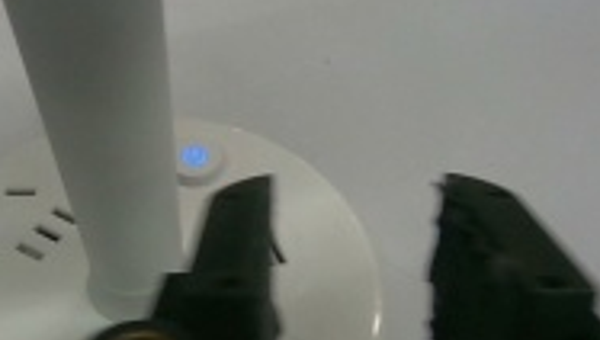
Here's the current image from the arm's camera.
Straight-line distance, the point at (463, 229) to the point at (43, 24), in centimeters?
Close to 6.5 centimeters.
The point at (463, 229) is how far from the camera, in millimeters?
Depth: 93 millimeters.
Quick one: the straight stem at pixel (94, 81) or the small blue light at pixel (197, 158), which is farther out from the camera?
The small blue light.
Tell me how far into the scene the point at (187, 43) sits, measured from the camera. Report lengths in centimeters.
Looks like 27.3 centimeters.
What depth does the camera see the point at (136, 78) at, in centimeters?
10.9 centimeters from the camera.
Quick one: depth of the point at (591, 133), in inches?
That's 10.0 inches.
